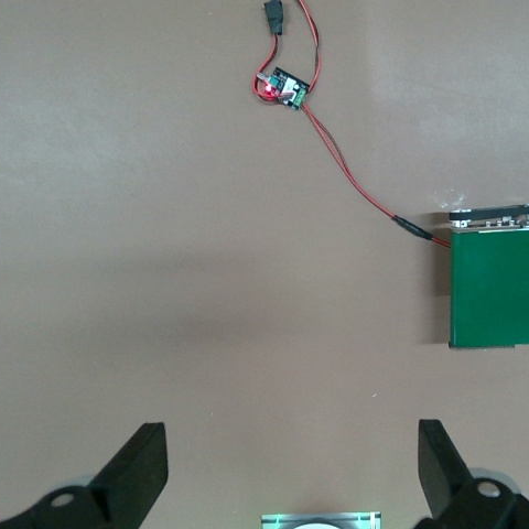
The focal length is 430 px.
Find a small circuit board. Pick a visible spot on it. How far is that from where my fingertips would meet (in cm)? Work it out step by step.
Where the fingertips would meet: pixel (295, 430), depth: about 16.4 cm
Small circuit board: pixel (290, 88), depth: about 53.8 cm
Ahead = object depth - fingertip depth = 53.8 - 16.4 = 37.4 cm
Right of the fingertips: about -2.9 cm
Down from the fingertips: about -29.0 cm
Straight-line distance = sqrt(ahead^2 + right^2 + down^2) = sqrt(37.4^2 + (-2.9)^2 + (-29.0)^2) = 47.4 cm
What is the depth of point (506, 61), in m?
0.533
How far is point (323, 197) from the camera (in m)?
0.577
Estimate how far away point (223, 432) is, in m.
0.661
